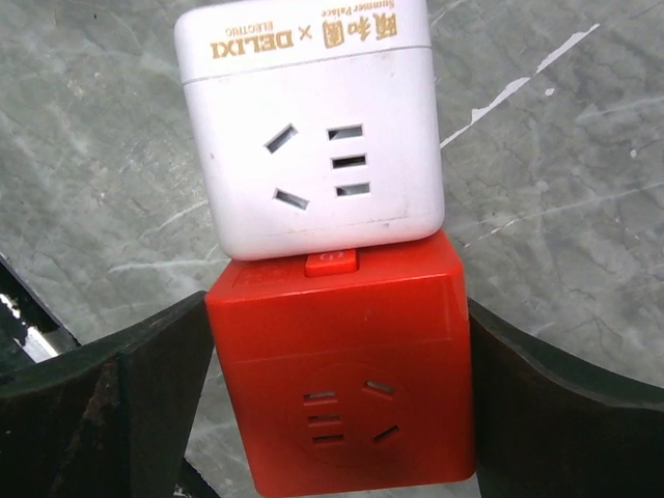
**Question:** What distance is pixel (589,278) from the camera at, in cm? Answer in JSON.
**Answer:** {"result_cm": 15.9}

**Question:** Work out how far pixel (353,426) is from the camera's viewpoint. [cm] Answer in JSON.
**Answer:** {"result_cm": 10.7}

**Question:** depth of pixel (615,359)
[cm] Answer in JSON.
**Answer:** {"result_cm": 16.4}

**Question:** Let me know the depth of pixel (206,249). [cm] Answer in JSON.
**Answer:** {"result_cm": 16.8}

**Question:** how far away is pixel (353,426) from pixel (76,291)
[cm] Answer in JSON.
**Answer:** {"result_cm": 12.6}

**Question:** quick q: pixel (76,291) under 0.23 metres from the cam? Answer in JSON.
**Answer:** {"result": true}

